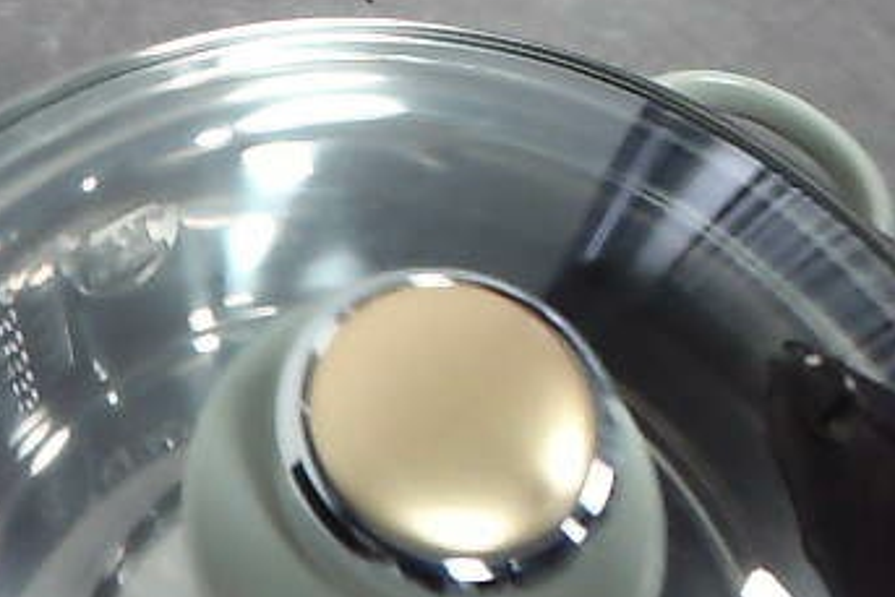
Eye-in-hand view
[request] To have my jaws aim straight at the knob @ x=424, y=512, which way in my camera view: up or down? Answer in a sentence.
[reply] Go down.
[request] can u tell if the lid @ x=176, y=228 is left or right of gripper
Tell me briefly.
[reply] Looks like left.
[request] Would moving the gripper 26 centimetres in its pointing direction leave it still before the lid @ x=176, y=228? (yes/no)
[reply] No.
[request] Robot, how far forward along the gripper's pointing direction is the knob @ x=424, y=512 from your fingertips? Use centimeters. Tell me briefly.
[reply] About 1.2 centimetres, forward only.
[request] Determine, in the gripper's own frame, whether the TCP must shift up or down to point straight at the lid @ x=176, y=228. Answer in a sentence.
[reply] You'd move down.
